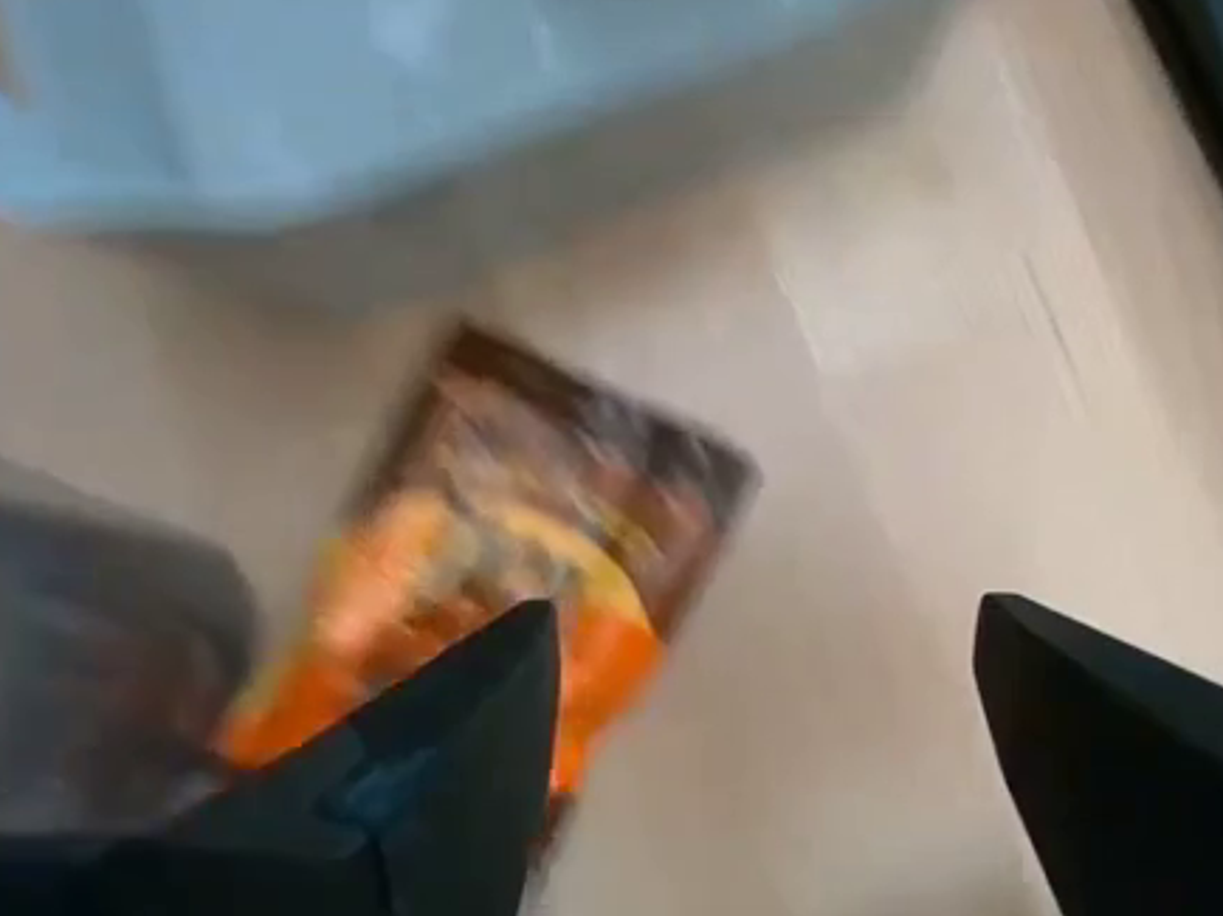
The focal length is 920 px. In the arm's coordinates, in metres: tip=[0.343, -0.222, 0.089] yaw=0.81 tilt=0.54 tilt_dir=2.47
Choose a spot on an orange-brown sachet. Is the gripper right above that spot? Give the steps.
Orange-brown sachet: pixel (488, 590)
Spot straight below the gripper: (755, 647)
Gap right in the image ≈ -0.058 m
Gap up in the image ≈ 0.011 m
Image right, in the arm's axes = (cos(yaw), sin(yaw)) = (cos(0.81), sin(0.81)) = (0.689, 0.724)
Image up, in the arm's axes = (-sin(yaw), cos(yaw)) = (-0.724, 0.689)
Move = gap right × image right + gap up × image up = -0.058 × (0.689, 0.724) + 0.011 × (-0.724, 0.689) = (-0.048, -0.034) m
New position = tip + move = (0.343, -0.222) + (-0.048, -0.034) = (0.295, -0.256) m
Length of the move = √((-0.048)² + (-0.034)²) = 0.059 m
Lined up (within 0.02 m)? 0.059 ≥ 0.02, so no
